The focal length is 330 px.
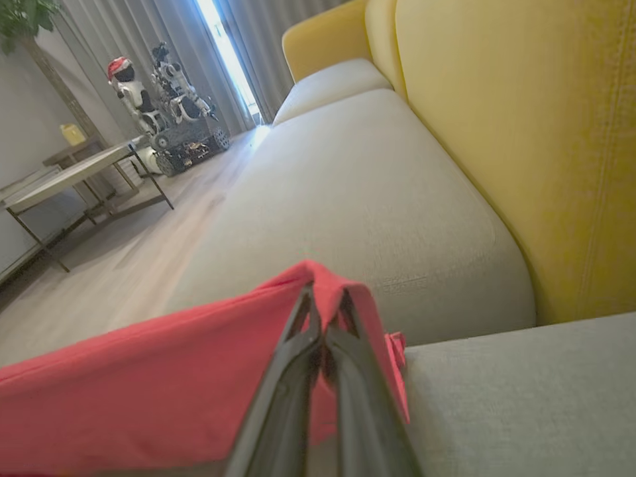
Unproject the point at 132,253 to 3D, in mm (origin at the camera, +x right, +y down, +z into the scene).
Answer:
(-1032, 84, 1808)

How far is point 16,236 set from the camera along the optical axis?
2004mm

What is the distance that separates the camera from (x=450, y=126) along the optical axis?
706 millimetres

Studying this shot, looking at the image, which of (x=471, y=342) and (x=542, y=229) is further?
(x=542, y=229)

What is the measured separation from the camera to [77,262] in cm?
200.8

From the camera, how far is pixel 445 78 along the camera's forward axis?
67.6 cm

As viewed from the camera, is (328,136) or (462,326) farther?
(328,136)

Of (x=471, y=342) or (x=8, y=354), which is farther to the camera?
(x=8, y=354)

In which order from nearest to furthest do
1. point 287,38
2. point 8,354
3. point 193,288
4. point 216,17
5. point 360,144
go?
1. point 193,288
2. point 360,144
3. point 8,354
4. point 287,38
5. point 216,17

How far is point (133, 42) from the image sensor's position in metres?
3.193

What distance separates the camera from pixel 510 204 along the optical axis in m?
0.458

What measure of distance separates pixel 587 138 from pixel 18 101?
11.861 ft

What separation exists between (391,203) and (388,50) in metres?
1.122

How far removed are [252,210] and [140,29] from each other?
344.6cm

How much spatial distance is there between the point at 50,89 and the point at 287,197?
340.0 cm

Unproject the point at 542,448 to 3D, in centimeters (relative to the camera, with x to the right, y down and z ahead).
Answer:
(13.4, 12.5, 18.0)

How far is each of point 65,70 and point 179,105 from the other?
1.064 m

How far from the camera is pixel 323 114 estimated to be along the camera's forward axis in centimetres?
122.1

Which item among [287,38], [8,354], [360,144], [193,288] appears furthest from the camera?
[287,38]

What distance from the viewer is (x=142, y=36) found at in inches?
124.96

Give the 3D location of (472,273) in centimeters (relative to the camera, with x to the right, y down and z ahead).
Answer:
(19.8, 4.5, 41.3)

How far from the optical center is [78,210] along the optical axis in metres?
2.439

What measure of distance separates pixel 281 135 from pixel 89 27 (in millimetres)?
3230
